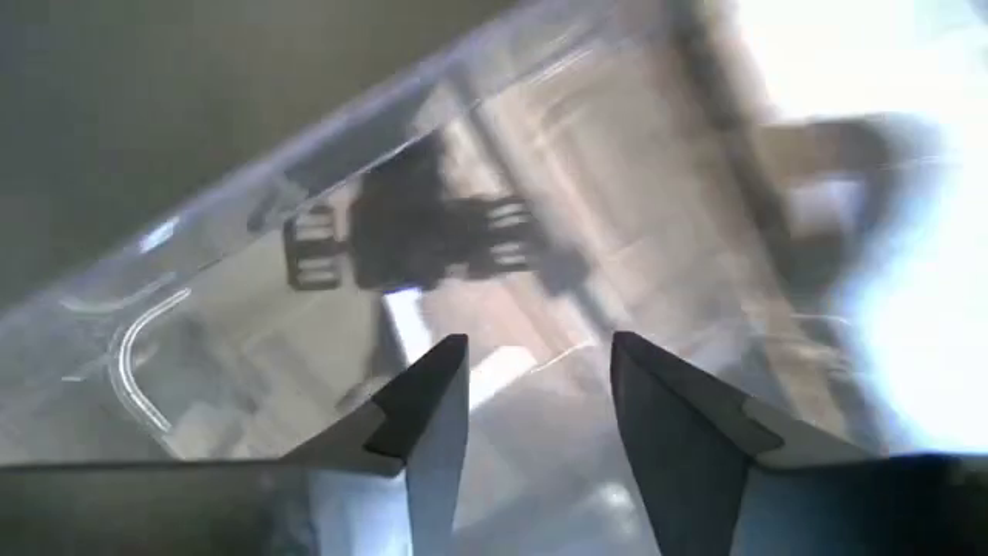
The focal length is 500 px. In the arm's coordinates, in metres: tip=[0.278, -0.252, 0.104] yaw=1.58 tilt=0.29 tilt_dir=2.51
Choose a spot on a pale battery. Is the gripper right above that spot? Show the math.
Pale battery: at (412, 323)
Spot straight below the gripper: (473, 292)
Gap right in the picture ~ -0.025 m
Gap up in the picture ~ -0.012 m
Picture right, in the arm's axes = (cos(yaw), sin(yaw)) = (cos(1.58), sin(1.58)) = (-0.009, 1.000)
Picture up, in the arm's axes = (-sin(yaw), cos(yaw)) = (-1.000, -0.009)
Move = gap right * picture right + gap up * picture up = -0.025 * (-0.009, 1.000) + (-0.012) * (-1.000, -0.009) = (0.012, -0.025) m
Goal = tip + move = (0.278, -0.252) + (0.012, -0.025) = (0.290, -0.277) m
Distance to move = sqrt(0.012**2 + (-0.025)**2) = 0.028 m
Lined up (within 0.02 m)? 0.028 >= 0.02, so no
